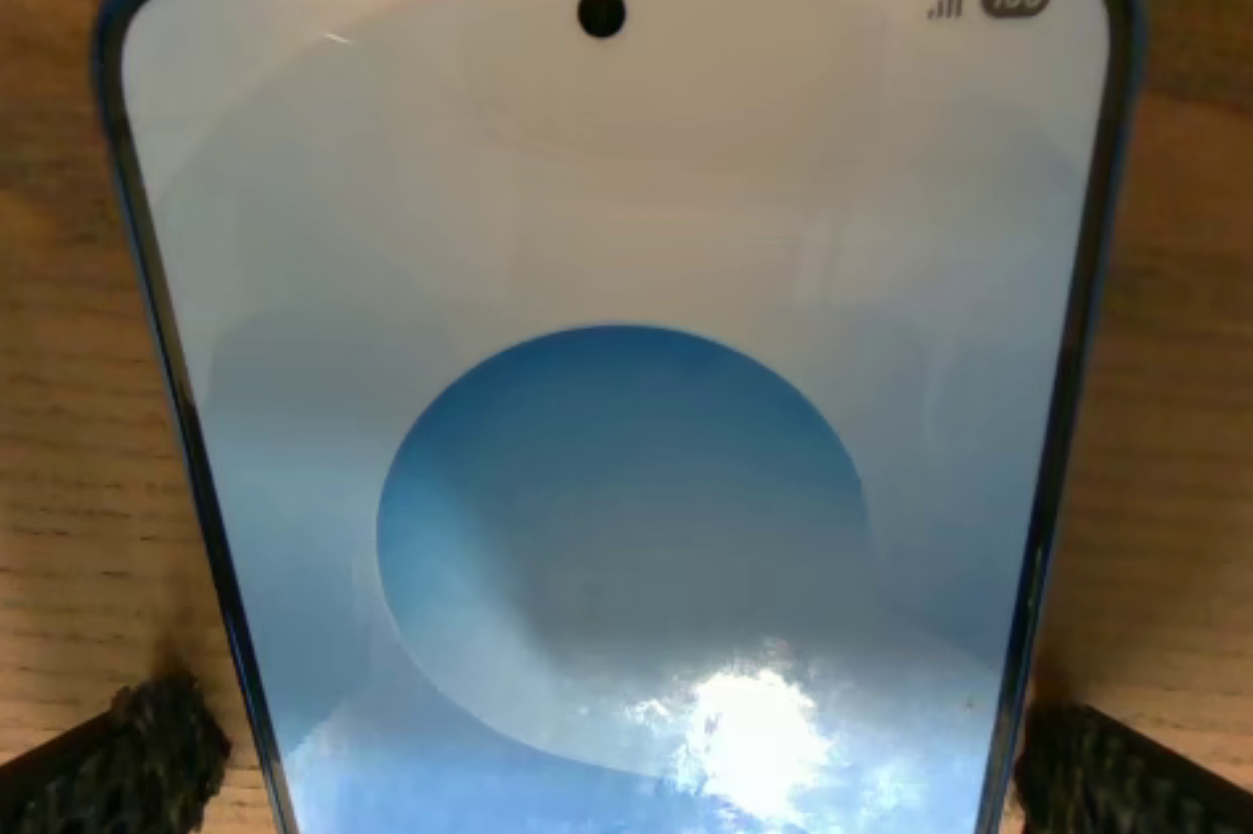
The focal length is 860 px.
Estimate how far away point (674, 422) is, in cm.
7.1
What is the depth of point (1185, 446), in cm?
8.1
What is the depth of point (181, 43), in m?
0.06
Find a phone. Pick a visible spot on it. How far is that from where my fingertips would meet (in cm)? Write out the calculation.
Where the fingertips would meet: pixel (604, 753), depth ≈ 9.5 cm
Phone: pixel (621, 244), depth ≈ 6.6 cm
Forward = object depth - fingertip depth = 6.6 - 9.5 = -2.9 cm
Right of the fingertips ≈ 0.2 cm
Down from the fingertips ≈ -4.9 cm
Total distance = sqrt(forward^2 + right^2 + down^2) = sqrt((-2.9)^2 + 0.2^2 + (-4.9)^2) = 5.7 cm
